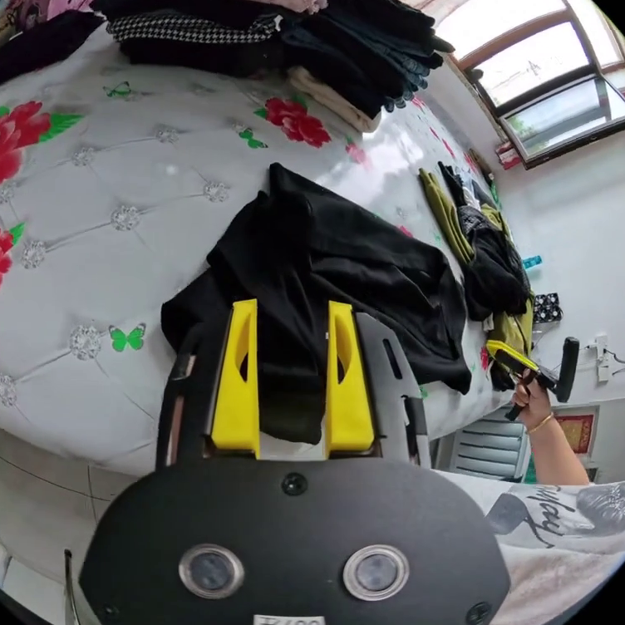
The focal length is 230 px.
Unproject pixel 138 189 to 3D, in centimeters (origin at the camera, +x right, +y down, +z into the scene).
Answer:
(-25.4, -17.8, 25.4)

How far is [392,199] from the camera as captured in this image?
60.5cm

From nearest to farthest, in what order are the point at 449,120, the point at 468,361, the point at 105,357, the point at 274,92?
the point at 105,357
the point at 274,92
the point at 468,361
the point at 449,120

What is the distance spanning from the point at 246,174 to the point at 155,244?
205mm

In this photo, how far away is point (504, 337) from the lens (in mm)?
789

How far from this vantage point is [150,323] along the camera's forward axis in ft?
0.815

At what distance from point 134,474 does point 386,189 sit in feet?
2.679

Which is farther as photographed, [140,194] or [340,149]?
[340,149]

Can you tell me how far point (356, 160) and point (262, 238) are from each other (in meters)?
0.415

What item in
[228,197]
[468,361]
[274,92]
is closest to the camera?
[228,197]

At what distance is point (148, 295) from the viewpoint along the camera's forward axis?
25.1 cm

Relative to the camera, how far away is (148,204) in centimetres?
26.2

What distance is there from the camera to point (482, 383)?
2.508 ft

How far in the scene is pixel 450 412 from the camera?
587mm

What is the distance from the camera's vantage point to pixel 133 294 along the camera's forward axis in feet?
0.790

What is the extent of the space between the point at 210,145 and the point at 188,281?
0.850 feet

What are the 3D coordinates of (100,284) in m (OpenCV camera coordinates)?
(-0.264, -0.032, 0.217)

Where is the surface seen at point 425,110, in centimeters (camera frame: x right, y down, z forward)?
(93.9, -159.3, 130.8)

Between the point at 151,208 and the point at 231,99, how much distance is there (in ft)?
1.125

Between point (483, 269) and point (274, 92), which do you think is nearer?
point (274, 92)

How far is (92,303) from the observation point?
0.208m

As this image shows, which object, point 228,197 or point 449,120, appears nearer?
point 228,197

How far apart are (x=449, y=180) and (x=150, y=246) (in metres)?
1.270
